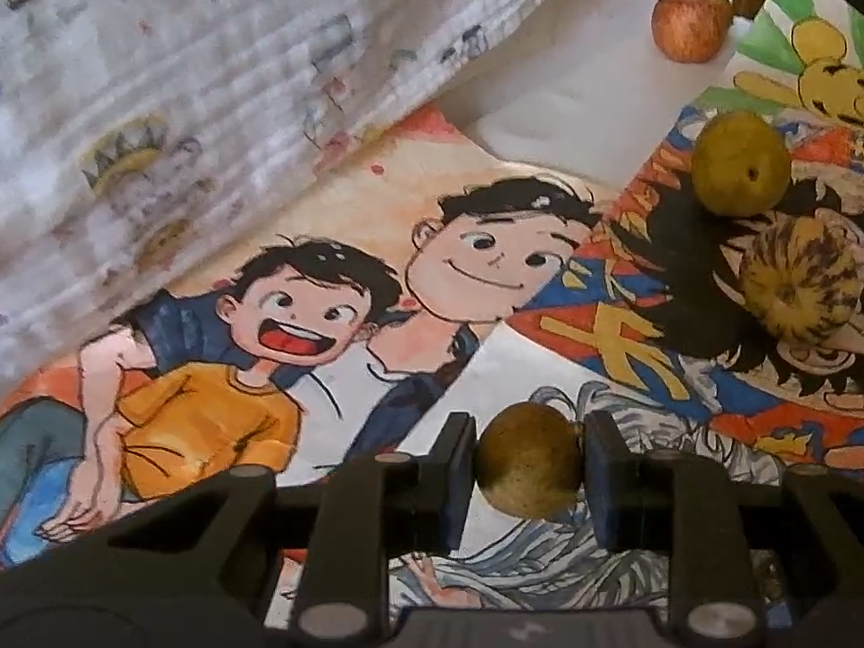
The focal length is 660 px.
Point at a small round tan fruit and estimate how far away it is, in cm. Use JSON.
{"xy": [529, 452], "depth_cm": 13.8}
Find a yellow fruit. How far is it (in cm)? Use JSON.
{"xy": [743, 158], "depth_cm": 31.1}
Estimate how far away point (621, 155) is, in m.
0.399
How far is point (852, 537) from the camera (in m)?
0.070
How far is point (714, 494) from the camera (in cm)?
8.9
